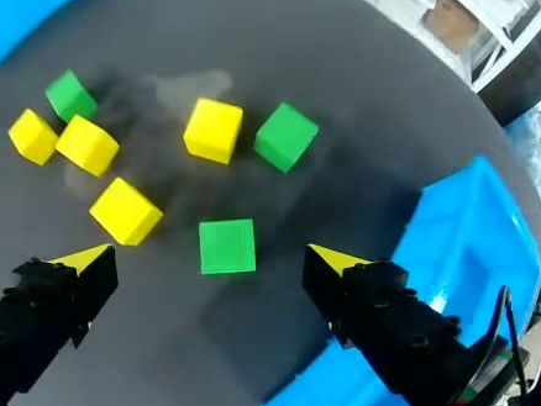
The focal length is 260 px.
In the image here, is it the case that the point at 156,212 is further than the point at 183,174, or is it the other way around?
the point at 183,174

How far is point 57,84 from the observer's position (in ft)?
0.452

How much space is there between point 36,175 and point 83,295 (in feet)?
0.548

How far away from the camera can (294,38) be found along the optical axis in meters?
0.202

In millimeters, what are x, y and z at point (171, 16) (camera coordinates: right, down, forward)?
(-91, -180, 192)

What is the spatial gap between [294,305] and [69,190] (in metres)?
0.184

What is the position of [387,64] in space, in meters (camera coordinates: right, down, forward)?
(0.121, -0.126, 0.211)

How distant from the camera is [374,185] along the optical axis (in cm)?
18.8

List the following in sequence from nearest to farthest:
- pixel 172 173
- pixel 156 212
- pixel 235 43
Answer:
pixel 156 212 → pixel 172 173 → pixel 235 43

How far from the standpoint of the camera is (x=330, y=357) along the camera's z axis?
0.478 feet

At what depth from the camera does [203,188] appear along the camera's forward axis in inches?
6.74

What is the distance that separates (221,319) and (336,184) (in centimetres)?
12.0

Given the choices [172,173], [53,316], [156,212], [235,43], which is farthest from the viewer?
[235,43]

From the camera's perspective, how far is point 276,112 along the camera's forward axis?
0.157 m

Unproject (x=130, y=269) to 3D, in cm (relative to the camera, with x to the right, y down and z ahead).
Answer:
(-9.1, 4.9, 15.5)

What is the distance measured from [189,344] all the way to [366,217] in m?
0.150

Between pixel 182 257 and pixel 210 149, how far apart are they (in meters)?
0.072

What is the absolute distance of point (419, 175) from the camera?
195mm

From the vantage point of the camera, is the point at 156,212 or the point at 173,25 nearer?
the point at 156,212

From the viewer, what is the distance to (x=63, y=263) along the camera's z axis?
68mm

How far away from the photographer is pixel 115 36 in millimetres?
182

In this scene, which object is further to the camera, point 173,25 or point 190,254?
point 173,25

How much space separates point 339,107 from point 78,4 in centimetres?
32.8
